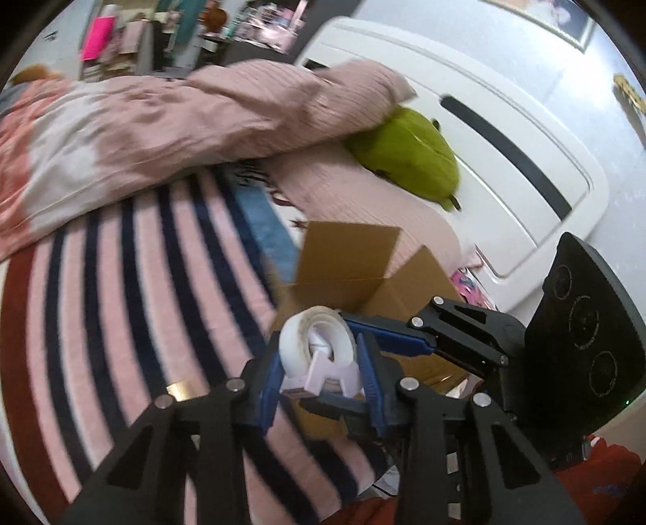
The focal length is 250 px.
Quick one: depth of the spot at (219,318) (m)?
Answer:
The camera is 0.295 m from the spot at (219,318).
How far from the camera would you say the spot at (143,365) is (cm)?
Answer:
That's 21.1 cm.
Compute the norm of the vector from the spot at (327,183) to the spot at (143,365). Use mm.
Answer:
Roughly 457 mm.
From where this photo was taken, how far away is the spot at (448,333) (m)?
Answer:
0.122 m from the camera.
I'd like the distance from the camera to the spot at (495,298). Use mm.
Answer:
Roughly 592 mm.
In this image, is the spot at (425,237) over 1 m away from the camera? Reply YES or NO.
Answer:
NO
